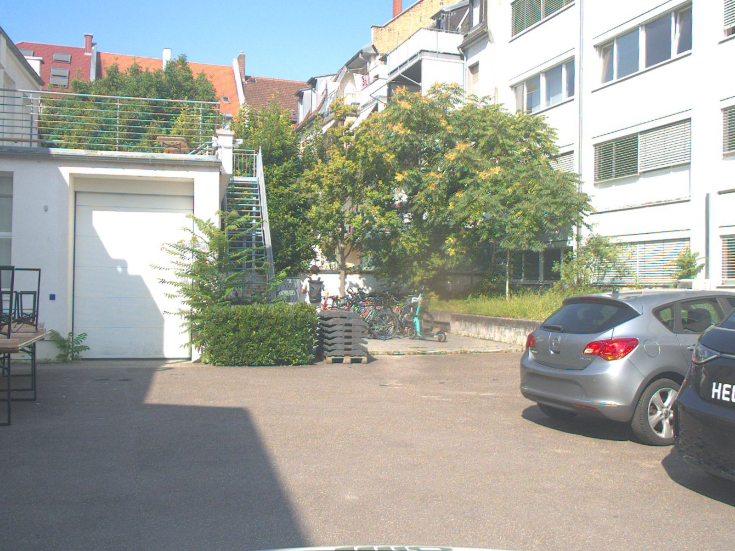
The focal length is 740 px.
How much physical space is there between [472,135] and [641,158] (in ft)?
17.4

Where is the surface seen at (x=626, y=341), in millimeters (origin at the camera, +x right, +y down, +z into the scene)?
(2542, 616, 7319)

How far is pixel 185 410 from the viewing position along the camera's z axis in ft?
28.2

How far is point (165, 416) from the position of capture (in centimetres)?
820

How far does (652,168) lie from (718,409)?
17.6m

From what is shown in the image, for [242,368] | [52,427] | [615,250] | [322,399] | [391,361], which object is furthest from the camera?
[615,250]

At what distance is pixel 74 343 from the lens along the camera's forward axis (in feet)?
49.5

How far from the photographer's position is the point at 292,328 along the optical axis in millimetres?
13738

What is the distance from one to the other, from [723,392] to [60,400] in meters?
7.26

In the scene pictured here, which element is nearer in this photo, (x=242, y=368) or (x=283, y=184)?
(x=242, y=368)

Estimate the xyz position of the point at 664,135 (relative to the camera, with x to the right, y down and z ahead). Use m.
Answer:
(8.39, -3.78, 21.13)

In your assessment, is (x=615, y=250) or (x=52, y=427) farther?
(x=615, y=250)

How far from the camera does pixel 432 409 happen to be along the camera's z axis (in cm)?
922

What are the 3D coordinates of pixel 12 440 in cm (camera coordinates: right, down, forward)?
(-332, 147, 689)

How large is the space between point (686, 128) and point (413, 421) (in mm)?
15526

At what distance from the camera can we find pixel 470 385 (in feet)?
37.7

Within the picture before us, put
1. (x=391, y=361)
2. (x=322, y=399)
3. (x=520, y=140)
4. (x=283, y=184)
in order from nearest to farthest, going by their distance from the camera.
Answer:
(x=322, y=399), (x=391, y=361), (x=520, y=140), (x=283, y=184)

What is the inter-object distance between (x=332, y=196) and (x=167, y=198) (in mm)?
7100

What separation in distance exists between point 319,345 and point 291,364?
47.0 inches

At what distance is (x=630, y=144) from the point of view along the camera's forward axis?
2504 centimetres

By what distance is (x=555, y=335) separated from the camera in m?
8.00

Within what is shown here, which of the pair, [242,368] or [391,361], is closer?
[242,368]

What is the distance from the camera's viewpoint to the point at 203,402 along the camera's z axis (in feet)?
30.4
